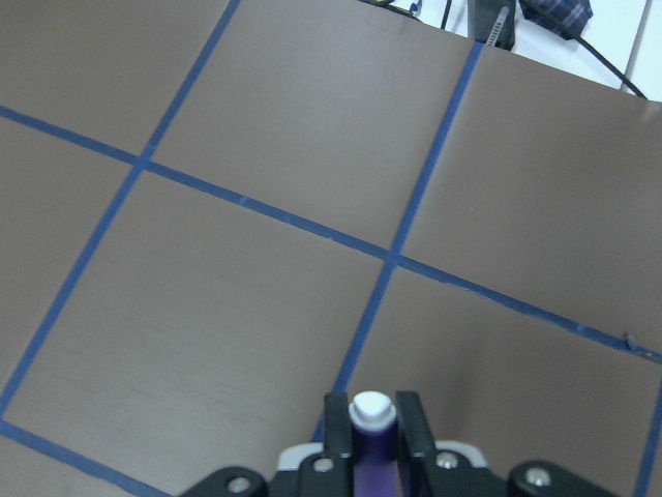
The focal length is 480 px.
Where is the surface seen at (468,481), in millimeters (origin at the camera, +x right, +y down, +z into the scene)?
(30, 51, 106)

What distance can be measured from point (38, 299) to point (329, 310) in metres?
0.239

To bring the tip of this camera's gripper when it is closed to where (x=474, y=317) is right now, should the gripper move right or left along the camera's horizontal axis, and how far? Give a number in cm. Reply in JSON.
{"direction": "right", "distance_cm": 10.4}

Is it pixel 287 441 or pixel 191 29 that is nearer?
pixel 287 441

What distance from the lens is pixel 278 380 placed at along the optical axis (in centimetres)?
38.2

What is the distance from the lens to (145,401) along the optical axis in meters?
0.375

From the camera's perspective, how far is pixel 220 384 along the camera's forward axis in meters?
0.380

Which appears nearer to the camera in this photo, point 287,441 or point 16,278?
point 287,441

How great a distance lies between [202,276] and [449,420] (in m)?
0.231

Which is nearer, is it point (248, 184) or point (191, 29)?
point (248, 184)

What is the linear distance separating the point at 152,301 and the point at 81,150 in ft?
0.516

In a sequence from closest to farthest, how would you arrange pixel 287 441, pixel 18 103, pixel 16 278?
pixel 287 441, pixel 16 278, pixel 18 103

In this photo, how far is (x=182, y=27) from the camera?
46.8cm

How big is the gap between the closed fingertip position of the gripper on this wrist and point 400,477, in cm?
5.3

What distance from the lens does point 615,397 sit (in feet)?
1.261

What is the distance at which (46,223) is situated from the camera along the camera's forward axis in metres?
0.412

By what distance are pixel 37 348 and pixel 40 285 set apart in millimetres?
52

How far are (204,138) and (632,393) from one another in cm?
42.3

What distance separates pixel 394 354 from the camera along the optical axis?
0.389m

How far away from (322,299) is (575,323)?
0.212 meters

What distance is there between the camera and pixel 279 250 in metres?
0.410

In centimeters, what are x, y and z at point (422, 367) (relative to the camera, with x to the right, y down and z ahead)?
(7.2, 9.4, 38.7)

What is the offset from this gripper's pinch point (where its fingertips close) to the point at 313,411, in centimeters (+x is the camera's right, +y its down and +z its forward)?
(-2.8, 6.9, 21.5)

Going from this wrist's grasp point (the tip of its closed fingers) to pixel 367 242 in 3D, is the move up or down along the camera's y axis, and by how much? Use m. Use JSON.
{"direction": "up", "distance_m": 0.064}

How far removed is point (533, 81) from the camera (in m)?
0.459

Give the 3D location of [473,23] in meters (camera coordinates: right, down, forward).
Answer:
(0.153, -0.249, 0.525)

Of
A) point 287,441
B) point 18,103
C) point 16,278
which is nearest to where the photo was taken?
point 287,441
